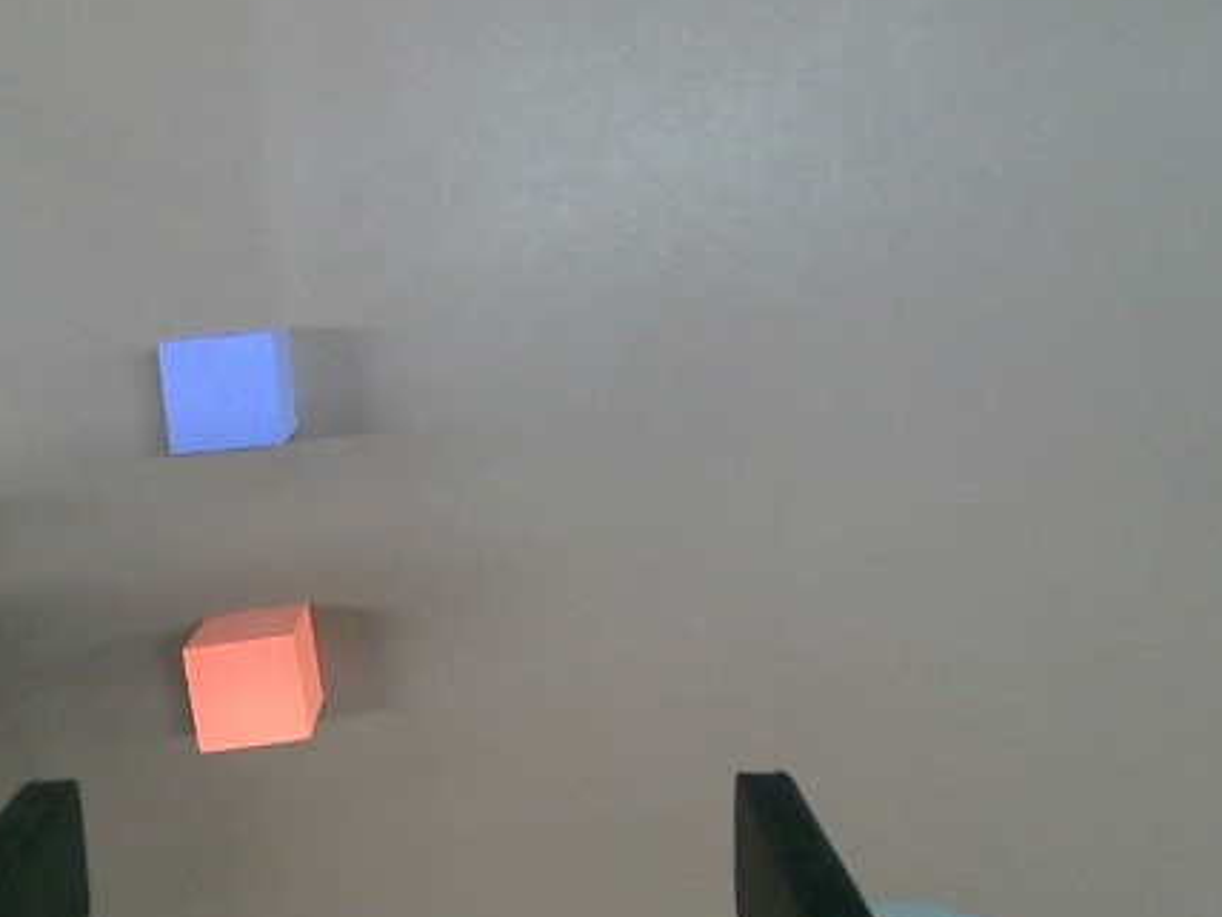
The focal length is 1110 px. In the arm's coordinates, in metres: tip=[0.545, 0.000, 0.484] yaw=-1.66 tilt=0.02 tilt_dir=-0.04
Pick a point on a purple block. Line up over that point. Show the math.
Purple block: pixel (226, 392)
Spot straight below the gripper: (458, 412)
Gap right in the image ≈ -0.120 m
Gap up in the image ≈ 0.019 m
Image right, in the arm's axes = (cos(yaw), sin(yaw)) = (cos(-1.66), sin(-1.66)) = (-0.089, -0.996)
Image up, in the arm's axes = (-sin(yaw), cos(yaw)) = (0.996, -0.089)
Move = gap right × image right + gap up × image up = -0.120 × (-0.089, -0.996) + 0.019 × (0.996, -0.089) = (0.030, 0.118) m
Target = tip + move = (0.545, 0.000) + (0.030, 0.118) = (0.575, 0.118) m
Length of the move = √(0.030² + 0.118²) = 0.122 m
Lined up before moving (within 0.02 m)? 0.122 ≥ 0.02, so no
